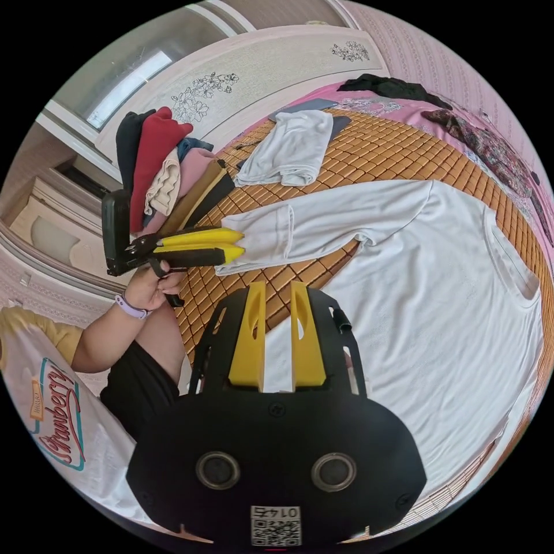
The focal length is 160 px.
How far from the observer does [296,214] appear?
261 mm

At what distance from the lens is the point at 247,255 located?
266 mm

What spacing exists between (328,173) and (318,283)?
223mm

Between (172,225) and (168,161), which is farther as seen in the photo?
(172,225)

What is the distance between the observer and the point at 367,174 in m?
0.23

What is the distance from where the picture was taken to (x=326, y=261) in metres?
0.22

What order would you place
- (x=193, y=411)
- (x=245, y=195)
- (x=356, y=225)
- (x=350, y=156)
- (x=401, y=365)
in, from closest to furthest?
(x=193, y=411) → (x=401, y=365) → (x=356, y=225) → (x=350, y=156) → (x=245, y=195)

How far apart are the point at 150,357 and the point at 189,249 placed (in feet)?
0.99

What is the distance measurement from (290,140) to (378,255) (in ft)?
1.19

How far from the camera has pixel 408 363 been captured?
0.14 m

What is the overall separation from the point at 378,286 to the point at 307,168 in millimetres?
239

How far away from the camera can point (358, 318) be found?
17.3 centimetres

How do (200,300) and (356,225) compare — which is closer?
(356,225)

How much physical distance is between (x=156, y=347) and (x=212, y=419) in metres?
0.38

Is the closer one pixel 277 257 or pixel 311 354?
pixel 311 354

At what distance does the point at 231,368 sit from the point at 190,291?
1.023ft

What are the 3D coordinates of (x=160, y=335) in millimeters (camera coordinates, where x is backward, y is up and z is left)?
(-311, -123, 275)

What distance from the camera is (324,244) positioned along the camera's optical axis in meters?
0.23

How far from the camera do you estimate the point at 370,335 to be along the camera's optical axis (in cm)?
16.3

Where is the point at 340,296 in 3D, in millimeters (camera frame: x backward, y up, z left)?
(-189, -17, -76)

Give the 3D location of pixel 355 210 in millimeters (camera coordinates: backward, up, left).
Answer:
(-219, 112, -120)

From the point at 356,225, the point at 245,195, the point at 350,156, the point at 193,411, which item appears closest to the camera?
the point at 193,411

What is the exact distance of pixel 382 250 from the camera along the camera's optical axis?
178mm
